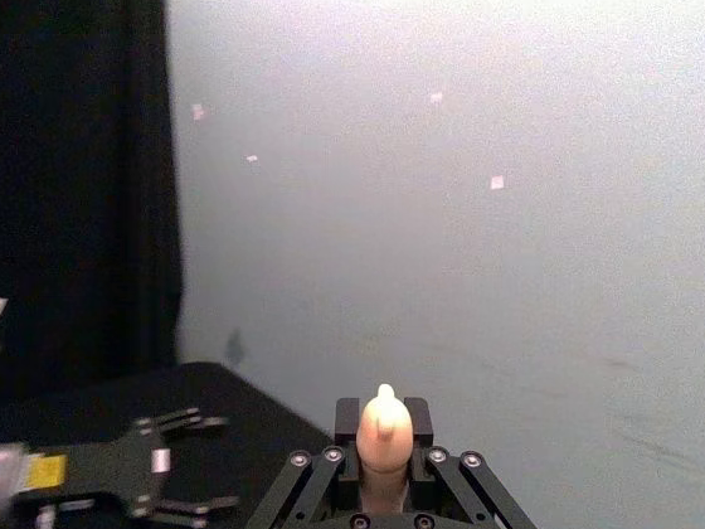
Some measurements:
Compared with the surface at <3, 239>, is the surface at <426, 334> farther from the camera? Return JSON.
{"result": false}

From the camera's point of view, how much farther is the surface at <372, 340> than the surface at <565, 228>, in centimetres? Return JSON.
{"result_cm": 18.8}

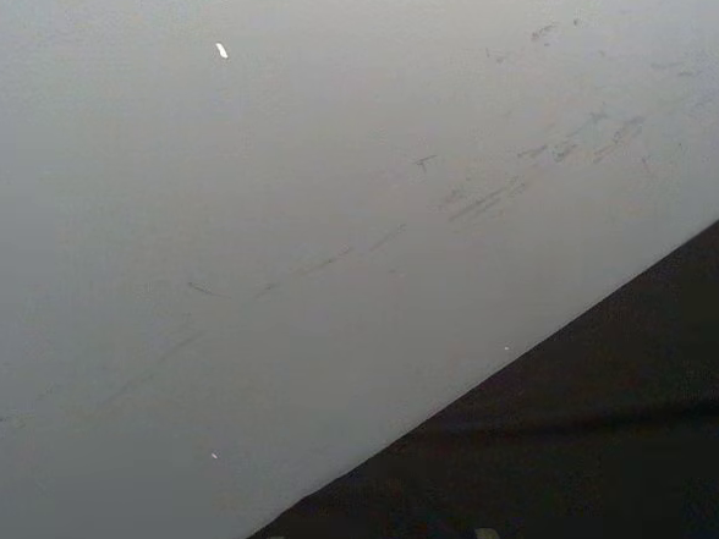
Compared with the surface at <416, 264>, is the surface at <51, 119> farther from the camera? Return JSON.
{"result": false}

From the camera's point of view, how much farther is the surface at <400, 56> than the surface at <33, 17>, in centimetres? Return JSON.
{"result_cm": 8.4}

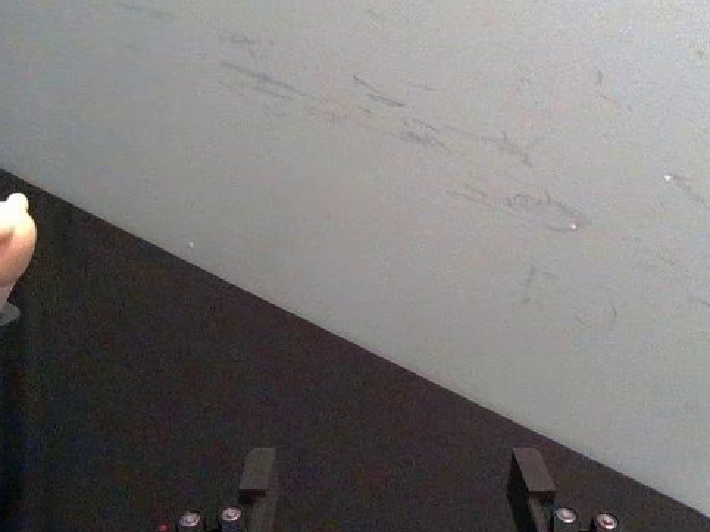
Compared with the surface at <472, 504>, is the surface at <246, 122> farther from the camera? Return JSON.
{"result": true}

